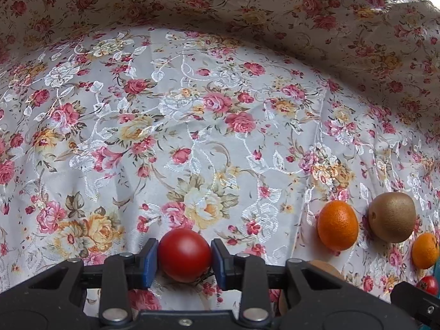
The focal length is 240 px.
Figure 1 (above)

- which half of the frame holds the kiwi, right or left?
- right
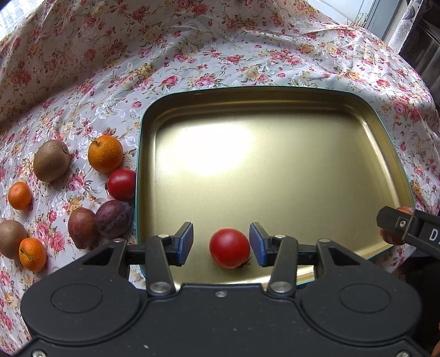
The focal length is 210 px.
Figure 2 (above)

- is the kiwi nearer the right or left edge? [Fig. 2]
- left
